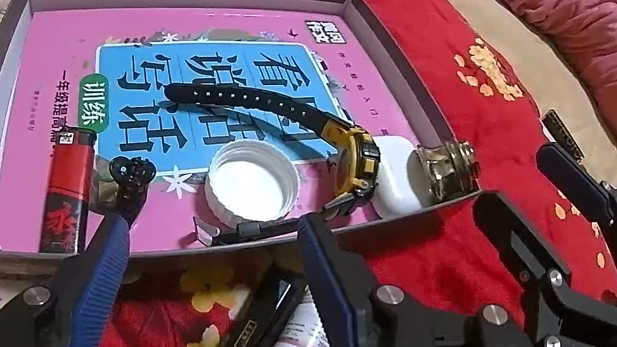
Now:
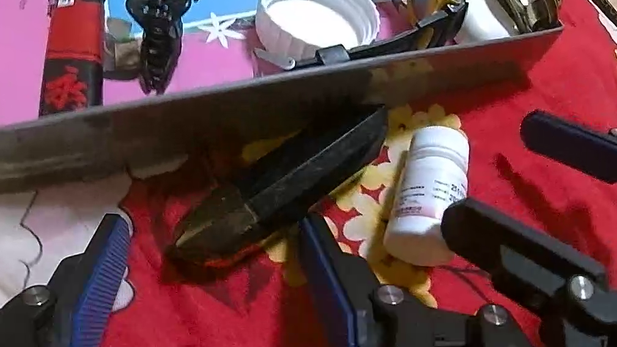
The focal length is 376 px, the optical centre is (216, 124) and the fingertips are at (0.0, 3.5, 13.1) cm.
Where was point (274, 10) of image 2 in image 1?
[219, 177]
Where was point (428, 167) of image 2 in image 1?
[311, 312]
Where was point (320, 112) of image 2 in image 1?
[238, 266]
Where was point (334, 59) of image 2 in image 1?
[249, 231]
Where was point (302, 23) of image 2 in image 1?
[235, 192]
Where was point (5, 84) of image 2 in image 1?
[14, 197]
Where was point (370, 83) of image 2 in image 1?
[275, 252]
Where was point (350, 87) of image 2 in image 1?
[258, 253]
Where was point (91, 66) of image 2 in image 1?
[80, 203]
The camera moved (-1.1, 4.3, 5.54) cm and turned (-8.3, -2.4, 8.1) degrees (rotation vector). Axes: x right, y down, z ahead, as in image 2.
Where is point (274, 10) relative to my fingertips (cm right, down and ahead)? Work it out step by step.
Match in image 1: (219, 177)
Lens distortion: small
With the camera's turn undone = (219, 177) rotated by (8.3, 2.4, -8.1) degrees = (238, 120)
Shift in y = 120 − 10 = 110 px
Pixels from centre = 120 − 124 = -4 px
Depth = (focal length × move down − pixels from centre × move ahead) / shift = (376 × 4.3 − (-4) × 5.54) / 110 = (1616.8 − (-22.16)) / 110 = 1638.96 / 110 = 14.9 cm
Right of the camera ≈ 2.4 cm
Down from the camera ≈ -4.7 cm
From the fingertips = (right, down, depth) − fingertips = (2.4, -4.7, 14.9) − (0.0, 3.5, 13.1) = (2.4, -8.2, 1.8) cm
If I closed now, would that point be between the fingertips? no
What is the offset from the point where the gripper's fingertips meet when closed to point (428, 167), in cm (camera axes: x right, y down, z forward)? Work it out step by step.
Match in image 1: (311, 312)
Lens distortion: too large to triangulate
Estimated depth ≈ 11.3 cm
Right of the camera ≈ 7.3 cm
Down from the camera ≈ 1.5 cm
From the fingertips = (right, down, depth) − fingertips = (7.3, 1.5, 11.3) − (0.0, 3.5, 13.1) = (7.3, -2.0, -1.8) cm
If I closed now, would that point be between the fingertips? no
